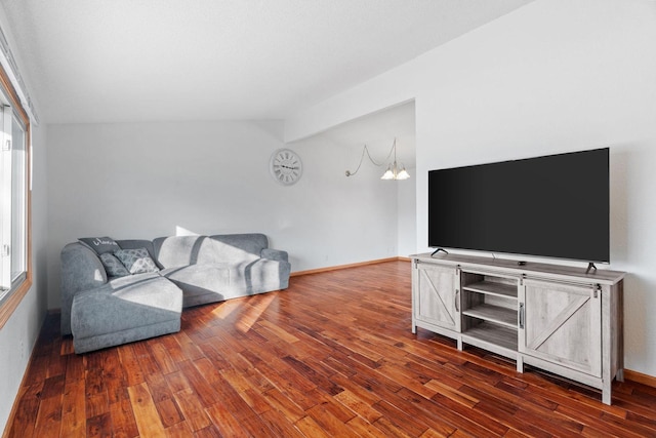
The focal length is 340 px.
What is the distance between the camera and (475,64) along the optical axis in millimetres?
3008

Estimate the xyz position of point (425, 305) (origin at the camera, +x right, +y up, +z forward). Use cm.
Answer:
(90, -79, 310)

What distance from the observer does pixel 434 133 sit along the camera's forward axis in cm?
339

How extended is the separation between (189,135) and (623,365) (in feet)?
18.3

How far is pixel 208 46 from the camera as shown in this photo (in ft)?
8.89

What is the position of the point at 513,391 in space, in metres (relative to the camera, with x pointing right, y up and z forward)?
(1.20, -1.12, 2.18)

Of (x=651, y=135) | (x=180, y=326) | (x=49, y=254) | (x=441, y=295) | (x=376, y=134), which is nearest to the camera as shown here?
(x=651, y=135)

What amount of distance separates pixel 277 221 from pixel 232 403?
4.07 metres

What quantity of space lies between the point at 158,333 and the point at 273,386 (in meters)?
1.59

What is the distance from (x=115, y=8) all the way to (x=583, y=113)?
3.21 meters

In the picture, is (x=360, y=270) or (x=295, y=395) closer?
(x=295, y=395)

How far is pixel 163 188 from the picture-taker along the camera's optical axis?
196 inches

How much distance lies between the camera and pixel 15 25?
206cm

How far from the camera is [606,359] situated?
2.02 metres

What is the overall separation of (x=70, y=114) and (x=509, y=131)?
15.5 ft

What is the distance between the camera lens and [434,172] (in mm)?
3189

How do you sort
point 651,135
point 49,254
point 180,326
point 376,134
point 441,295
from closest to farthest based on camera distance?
point 651,135
point 441,295
point 180,326
point 49,254
point 376,134

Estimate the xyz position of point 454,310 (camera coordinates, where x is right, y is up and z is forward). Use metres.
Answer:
(1.07, -0.77, 2.85)

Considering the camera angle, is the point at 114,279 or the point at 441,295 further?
the point at 114,279

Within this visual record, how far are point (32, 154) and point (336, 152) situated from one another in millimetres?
4748

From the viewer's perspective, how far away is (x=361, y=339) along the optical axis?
3.12 m

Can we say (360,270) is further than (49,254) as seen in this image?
Yes

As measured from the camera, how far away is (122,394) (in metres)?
2.25
